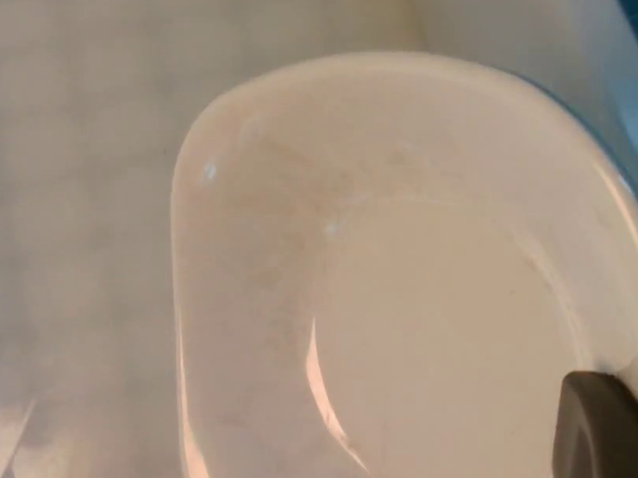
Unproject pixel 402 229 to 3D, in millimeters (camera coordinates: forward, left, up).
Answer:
(160, -19, 2)

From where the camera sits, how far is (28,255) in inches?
14.99

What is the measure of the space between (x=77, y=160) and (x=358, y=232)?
0.268m

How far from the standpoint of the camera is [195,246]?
16.8 cm

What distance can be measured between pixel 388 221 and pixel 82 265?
25.7 centimetres

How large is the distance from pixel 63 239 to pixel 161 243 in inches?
2.06

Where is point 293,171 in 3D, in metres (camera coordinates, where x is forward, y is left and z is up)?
(0.161, 0.006, 0.015)

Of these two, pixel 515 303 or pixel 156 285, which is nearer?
pixel 515 303

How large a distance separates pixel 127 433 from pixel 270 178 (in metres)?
0.238

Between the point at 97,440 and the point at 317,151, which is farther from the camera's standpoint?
the point at 97,440

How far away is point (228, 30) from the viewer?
404 millimetres

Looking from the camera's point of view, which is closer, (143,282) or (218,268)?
(218,268)

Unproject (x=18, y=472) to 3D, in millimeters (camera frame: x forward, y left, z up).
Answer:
(357, 147, -115)

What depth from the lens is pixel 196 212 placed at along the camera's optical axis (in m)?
0.166

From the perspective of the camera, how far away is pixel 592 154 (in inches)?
4.60

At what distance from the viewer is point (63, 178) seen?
15.33 inches

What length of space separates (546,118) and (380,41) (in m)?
0.289

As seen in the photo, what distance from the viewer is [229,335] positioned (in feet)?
0.557

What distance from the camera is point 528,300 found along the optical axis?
14.2cm

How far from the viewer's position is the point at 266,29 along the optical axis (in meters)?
0.403

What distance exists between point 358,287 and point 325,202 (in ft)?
0.071
